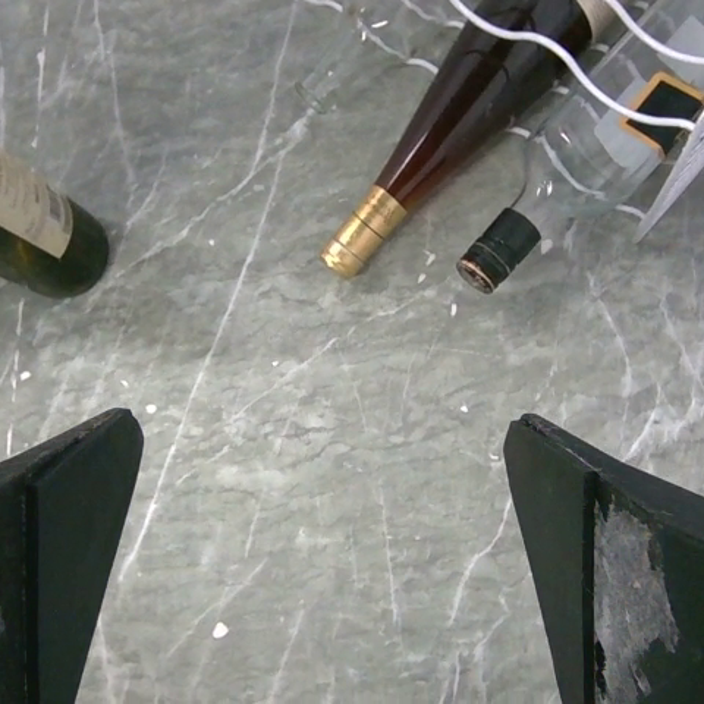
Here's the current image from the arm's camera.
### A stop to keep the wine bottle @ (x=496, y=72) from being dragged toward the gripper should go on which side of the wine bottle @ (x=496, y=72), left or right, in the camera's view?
Left

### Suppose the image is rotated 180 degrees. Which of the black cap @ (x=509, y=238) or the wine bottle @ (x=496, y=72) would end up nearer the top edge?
The black cap

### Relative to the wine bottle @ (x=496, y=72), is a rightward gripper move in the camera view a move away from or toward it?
Toward

